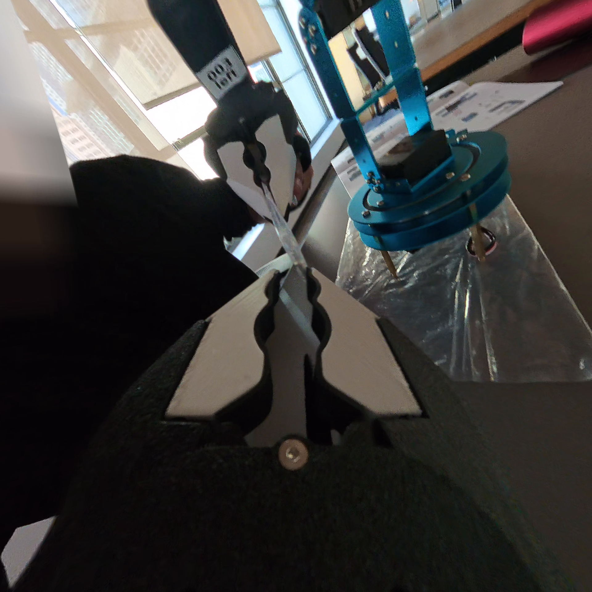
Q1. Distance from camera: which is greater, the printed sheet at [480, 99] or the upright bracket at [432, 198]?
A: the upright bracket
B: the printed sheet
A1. B

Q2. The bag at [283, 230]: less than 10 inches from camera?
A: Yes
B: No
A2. A

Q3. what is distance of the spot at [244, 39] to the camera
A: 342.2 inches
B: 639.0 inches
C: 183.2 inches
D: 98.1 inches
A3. D

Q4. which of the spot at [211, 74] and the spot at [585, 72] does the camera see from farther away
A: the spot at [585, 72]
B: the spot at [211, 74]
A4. A

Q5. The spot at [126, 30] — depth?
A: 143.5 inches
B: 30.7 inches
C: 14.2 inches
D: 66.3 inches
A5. D

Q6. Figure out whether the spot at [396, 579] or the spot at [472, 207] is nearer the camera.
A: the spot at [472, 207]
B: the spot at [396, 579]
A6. B

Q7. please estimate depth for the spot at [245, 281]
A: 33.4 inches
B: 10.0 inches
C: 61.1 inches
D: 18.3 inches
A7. D

